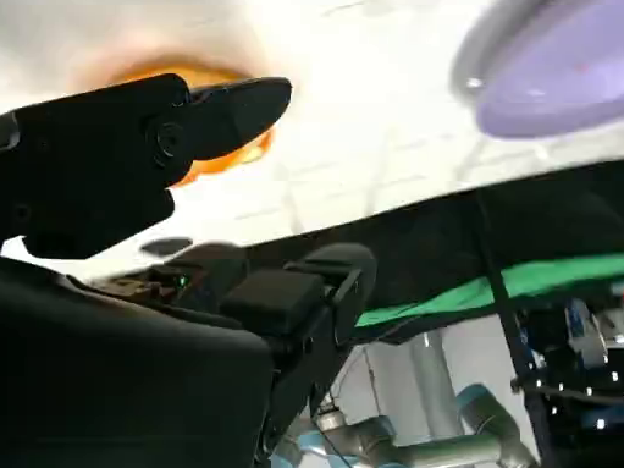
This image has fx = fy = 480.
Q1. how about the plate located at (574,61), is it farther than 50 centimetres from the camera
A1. no

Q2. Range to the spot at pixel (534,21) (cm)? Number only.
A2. 23.4

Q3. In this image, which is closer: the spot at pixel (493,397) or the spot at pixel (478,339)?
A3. spot at pixel (493,397)

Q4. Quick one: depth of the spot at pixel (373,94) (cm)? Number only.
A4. 29.9

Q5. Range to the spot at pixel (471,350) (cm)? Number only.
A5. 169.1

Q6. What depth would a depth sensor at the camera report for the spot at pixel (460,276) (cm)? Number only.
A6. 89.9

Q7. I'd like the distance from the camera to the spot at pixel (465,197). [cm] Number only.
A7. 91.1

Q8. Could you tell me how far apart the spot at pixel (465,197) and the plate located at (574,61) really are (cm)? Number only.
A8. 62.3

